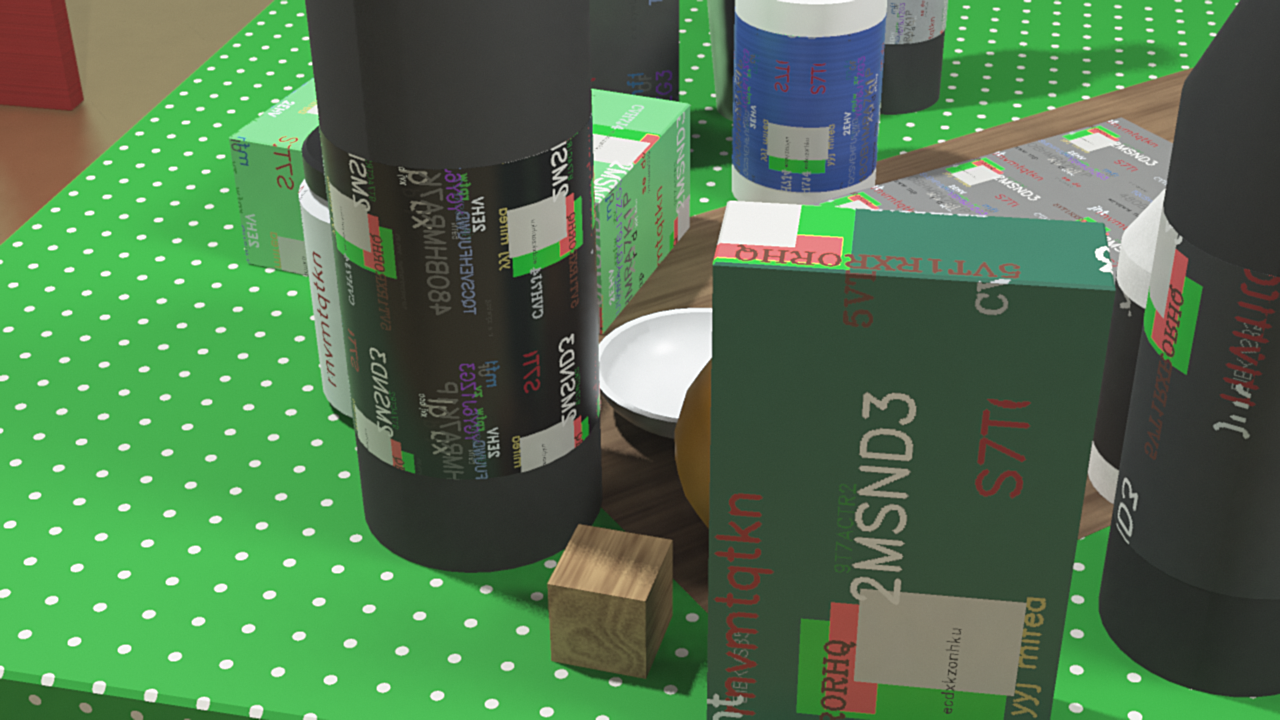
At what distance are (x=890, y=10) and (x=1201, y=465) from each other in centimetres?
44.4

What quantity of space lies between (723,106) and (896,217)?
473 mm

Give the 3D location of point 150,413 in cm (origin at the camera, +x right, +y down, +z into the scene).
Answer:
(-19.5, 2.1, 70.0)

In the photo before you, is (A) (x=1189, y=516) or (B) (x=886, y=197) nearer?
(A) (x=1189, y=516)

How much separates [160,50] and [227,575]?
9.403 ft

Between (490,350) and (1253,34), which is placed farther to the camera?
(490,350)

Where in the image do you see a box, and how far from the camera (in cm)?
[897, 459], 47.6 cm

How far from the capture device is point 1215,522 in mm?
525

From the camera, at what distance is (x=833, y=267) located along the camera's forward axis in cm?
44.9

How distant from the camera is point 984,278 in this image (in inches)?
17.47

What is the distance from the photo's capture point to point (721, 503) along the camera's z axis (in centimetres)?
49.2

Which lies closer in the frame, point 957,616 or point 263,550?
point 957,616

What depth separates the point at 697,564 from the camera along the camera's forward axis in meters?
0.61

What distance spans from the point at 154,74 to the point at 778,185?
8.503 feet

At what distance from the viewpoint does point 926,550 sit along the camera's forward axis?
490mm

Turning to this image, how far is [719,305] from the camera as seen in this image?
1.504ft

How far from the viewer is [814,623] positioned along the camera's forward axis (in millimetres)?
510

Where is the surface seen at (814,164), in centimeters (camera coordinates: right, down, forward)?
(8.1, -9.1, 81.9)
